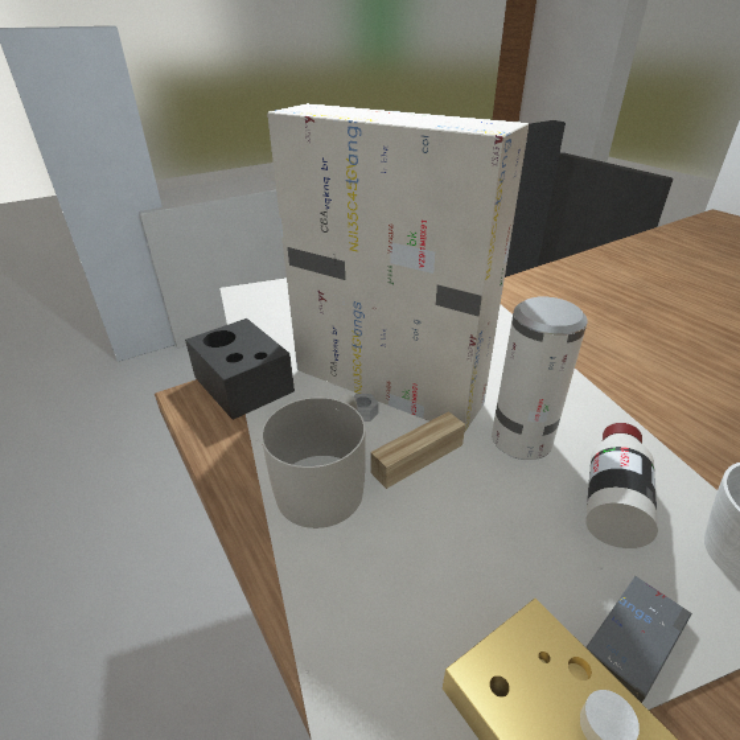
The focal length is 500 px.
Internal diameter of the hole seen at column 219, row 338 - 3.3 centimetres
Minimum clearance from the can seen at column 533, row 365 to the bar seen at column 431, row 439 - 2.7 centimetres
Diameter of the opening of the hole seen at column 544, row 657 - 0.6 centimetres
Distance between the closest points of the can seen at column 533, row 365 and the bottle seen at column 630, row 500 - 3.1 centimetres
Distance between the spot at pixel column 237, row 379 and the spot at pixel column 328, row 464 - 16.4 centimetres
